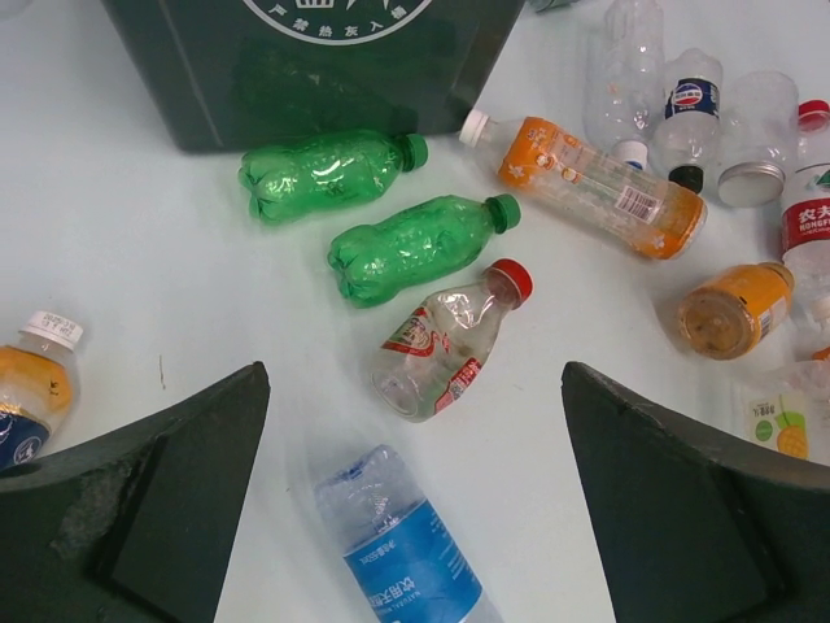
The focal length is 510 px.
1. Give the straight-line distance between the red cap seen at (511,269) and the tool tip. Measure in cm.
26.8
2. Lateral shift needed to align the end effector with the small orange-filled bottle seen at (735,308) in cm?
right by 24.6
3. is the orange tea bottle seen at (35,366) more right than the gripper fingers
Write 1 for yes and 0 for no.
0
4. What's the forward offset of the orange tea bottle seen at (35,366) from the fingertips along the tool axis in cm?
9.2
